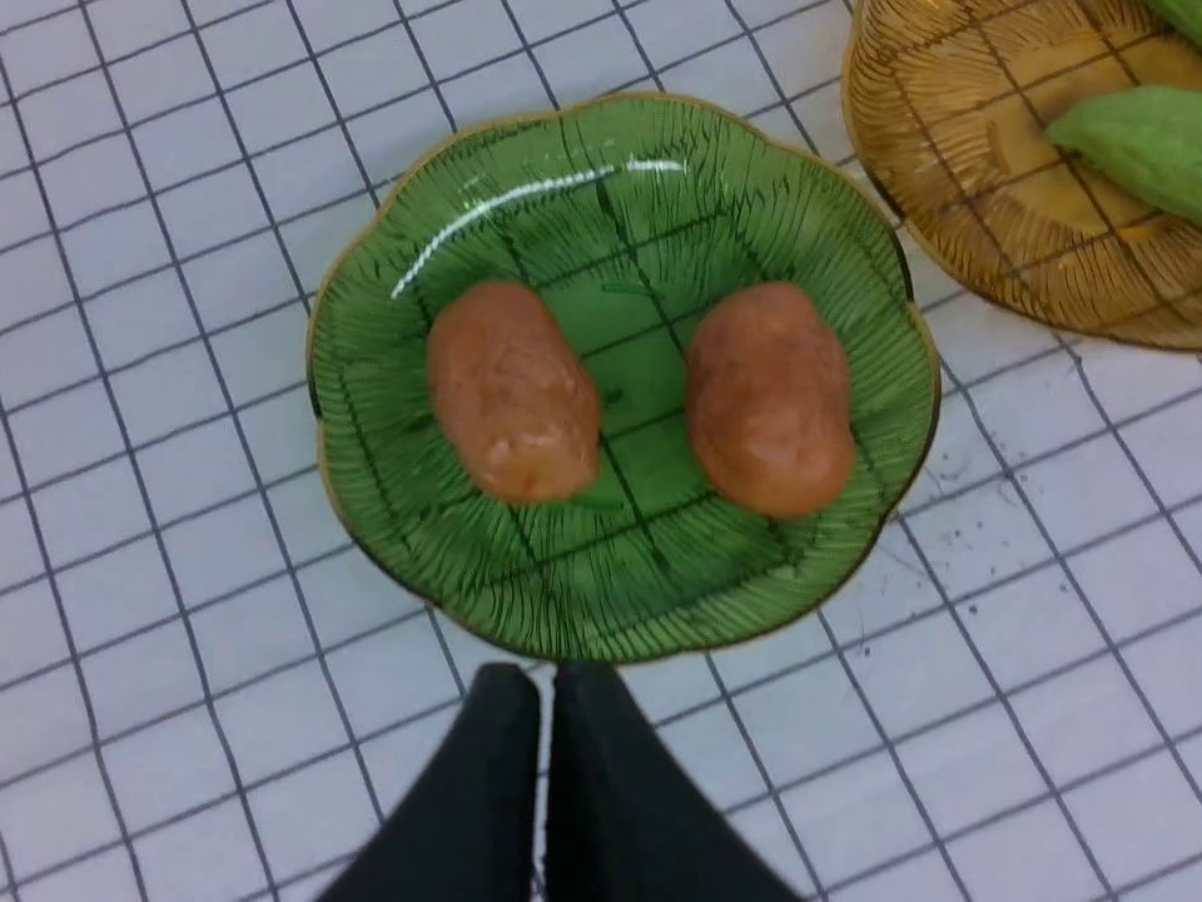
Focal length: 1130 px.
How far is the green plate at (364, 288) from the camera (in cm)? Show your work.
True size ≈ 24.3 cm
Edge pixels: (319, 449), (919, 314)
Size in pixels = √((919 − 319)² + (449 − 314)²) = 615 px
Distance = focal length × true size ÷ size in pixels = 1130 × 24.3 ÷ 615 = 44.6 cm
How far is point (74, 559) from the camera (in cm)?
47.5
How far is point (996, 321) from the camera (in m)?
0.472
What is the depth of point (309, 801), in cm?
43.9
